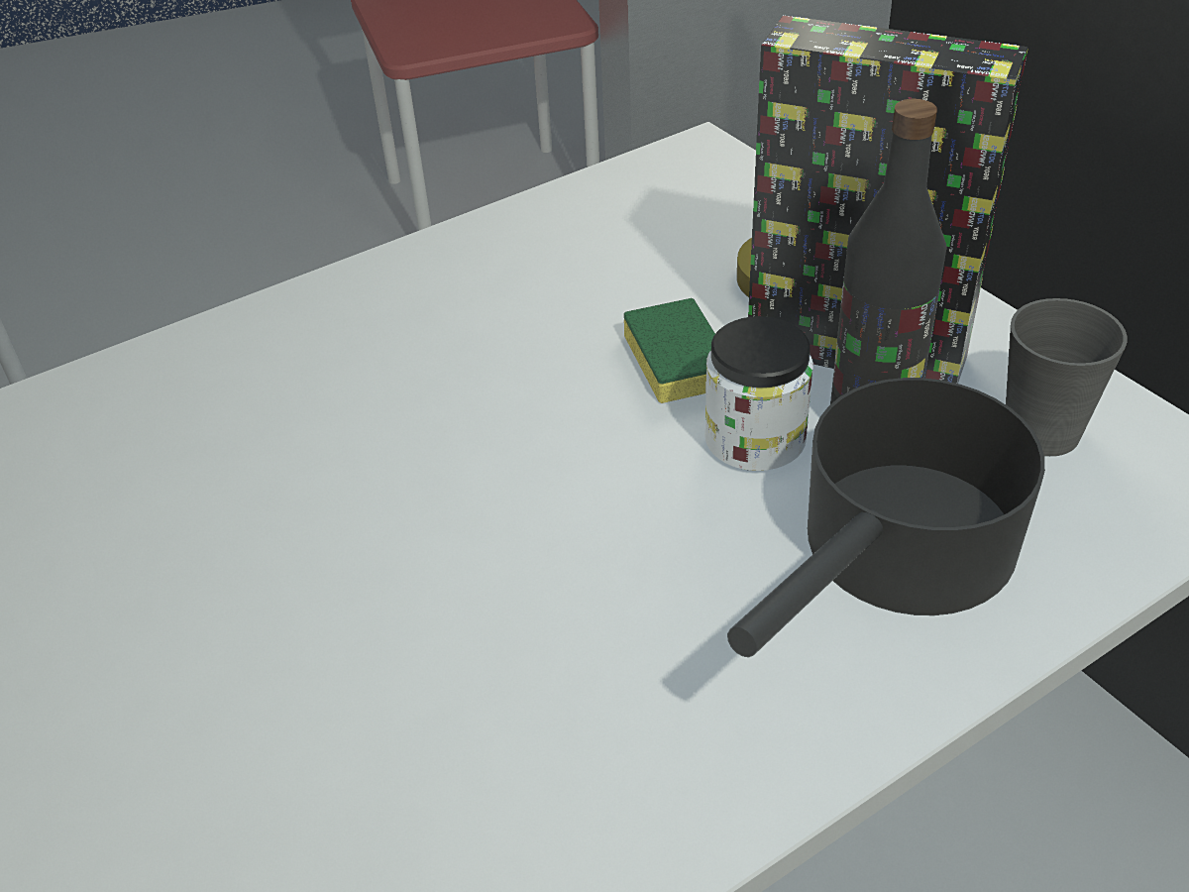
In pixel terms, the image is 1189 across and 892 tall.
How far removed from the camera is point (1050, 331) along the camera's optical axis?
105.9 centimetres

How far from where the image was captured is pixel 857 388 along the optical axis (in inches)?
39.07

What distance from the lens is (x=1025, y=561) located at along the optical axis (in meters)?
0.975

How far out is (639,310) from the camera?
1.193 meters

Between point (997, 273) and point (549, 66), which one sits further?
point (549, 66)

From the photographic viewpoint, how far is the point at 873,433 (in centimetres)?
102.9

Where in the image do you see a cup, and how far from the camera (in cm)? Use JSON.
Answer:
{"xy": [1055, 384], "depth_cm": 99.8}

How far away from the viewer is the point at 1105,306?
1.518 meters

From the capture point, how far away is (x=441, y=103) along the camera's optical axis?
10.701 ft

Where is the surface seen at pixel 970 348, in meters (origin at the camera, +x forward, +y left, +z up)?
(1.175, -0.355, 0.092)

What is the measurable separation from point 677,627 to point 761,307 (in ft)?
1.144

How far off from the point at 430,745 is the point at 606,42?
186.0cm

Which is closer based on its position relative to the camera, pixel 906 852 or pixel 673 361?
pixel 673 361

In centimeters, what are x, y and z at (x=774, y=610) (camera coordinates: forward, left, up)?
(79.6, -11.5, -10.5)

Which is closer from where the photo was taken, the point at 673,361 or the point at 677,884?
the point at 677,884

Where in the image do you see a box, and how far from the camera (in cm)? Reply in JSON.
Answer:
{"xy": [844, 161], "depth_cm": 102.0}

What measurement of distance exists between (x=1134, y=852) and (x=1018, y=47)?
44.30 inches

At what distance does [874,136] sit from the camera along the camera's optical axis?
3.266 ft

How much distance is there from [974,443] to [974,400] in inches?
1.61
